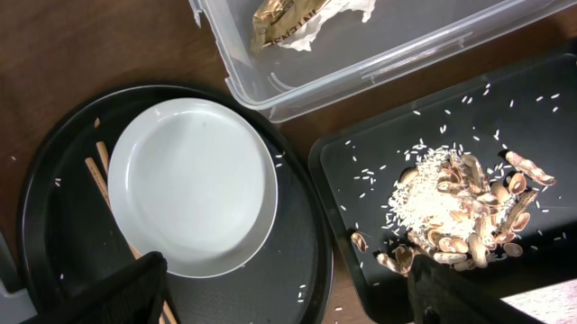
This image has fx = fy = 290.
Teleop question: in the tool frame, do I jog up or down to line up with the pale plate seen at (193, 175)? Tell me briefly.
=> The gripper should go down.
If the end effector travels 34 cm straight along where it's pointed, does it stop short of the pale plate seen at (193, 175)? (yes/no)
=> no
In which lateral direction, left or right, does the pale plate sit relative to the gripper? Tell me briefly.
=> Left, as far as I can tell.
